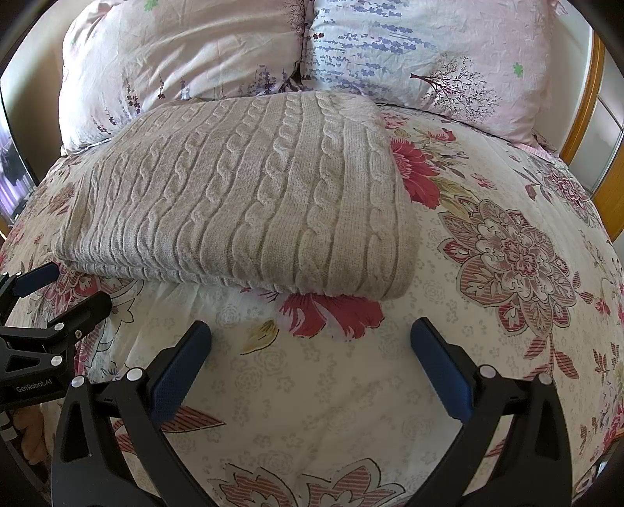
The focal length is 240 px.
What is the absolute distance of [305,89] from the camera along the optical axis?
0.896ft

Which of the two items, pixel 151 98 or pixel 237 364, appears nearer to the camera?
pixel 237 364

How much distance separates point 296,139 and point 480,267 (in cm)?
14.3

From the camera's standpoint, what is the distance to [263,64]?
0.751 ft

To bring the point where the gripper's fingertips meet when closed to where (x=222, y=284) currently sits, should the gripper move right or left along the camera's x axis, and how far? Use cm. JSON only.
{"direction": "left", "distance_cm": 4.5}

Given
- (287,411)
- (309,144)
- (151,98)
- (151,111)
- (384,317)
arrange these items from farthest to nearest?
1. (151,98)
2. (151,111)
3. (309,144)
4. (384,317)
5. (287,411)

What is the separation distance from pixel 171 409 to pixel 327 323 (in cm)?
7.7

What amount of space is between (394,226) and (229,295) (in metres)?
0.09

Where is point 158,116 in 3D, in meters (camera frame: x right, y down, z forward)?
(-0.141, -0.127, 0.162)

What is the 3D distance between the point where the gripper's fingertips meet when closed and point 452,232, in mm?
113

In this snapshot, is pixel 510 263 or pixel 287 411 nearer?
pixel 287 411

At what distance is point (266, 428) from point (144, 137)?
20.9 cm

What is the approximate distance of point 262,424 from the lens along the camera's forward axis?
0.258ft

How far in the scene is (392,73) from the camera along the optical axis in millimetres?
232

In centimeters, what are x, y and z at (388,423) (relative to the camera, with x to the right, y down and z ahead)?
(3.3, 7.1, 7.8)

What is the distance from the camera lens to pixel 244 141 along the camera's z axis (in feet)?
0.42

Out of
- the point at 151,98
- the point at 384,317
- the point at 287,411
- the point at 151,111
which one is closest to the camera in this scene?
the point at 287,411

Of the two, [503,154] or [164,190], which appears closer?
[164,190]

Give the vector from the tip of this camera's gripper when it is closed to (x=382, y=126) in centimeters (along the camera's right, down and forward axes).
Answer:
(4.7, -12.2, 1.1)

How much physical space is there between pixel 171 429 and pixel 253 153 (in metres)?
0.15

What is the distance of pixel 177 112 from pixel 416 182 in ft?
0.72

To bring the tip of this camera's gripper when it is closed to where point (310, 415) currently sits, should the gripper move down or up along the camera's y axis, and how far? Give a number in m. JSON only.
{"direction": "down", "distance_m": 0.029}

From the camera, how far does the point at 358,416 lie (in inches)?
3.19

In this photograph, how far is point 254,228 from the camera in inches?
3.92

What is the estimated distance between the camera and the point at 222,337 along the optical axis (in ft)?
0.34

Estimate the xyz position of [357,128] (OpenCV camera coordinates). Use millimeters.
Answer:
(30, -80, 137)

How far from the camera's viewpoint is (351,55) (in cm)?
22.5
